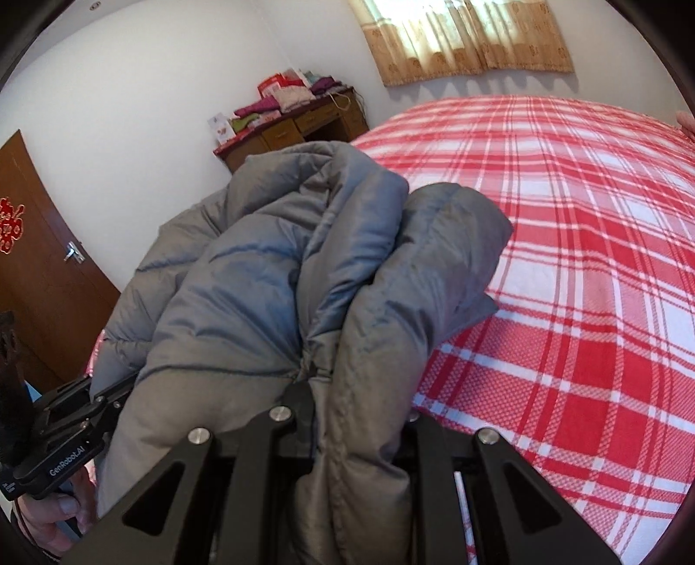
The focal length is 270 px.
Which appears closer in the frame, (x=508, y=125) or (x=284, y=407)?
(x=284, y=407)

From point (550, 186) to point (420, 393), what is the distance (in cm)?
27.3

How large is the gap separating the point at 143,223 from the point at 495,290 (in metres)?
1.93

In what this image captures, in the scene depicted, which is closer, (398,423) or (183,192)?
(398,423)

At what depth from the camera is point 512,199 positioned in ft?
0.73

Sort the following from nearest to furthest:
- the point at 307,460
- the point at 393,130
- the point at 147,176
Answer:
1. the point at 307,460
2. the point at 393,130
3. the point at 147,176

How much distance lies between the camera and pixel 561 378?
0.336ft

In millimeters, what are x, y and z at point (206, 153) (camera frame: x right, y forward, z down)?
(-962, 1569, -1046)

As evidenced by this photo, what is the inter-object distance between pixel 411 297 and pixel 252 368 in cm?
6.4

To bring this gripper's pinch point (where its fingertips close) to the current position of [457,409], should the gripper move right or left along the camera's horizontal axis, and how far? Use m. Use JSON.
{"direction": "right", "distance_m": 0.062}

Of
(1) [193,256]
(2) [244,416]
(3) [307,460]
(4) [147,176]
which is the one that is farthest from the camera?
(4) [147,176]

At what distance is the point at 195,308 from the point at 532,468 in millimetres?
131

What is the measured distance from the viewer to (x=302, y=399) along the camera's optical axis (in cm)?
7.8

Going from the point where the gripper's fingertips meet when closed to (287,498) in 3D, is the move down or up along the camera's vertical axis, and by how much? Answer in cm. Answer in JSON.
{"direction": "down", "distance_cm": 2.2}

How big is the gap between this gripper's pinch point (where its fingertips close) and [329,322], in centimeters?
5.2

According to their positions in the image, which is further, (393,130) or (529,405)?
(393,130)

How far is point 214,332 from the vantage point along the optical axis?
9.8cm

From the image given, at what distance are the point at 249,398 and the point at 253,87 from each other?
245.0 centimetres

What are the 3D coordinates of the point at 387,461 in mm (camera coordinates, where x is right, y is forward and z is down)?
(12, 57, 42)

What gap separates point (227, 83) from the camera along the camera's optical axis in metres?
1.47

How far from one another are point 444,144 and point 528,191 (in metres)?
0.25

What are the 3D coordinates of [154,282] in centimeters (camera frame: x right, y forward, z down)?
(-14.0, 16.8, -1.1)

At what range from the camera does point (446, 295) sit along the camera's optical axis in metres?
0.09

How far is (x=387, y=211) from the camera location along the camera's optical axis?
0.10 metres

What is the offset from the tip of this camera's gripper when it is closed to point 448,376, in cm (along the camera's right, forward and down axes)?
(6.2, 1.0, 0.9)

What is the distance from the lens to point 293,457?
61mm

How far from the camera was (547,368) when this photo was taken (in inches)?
4.36
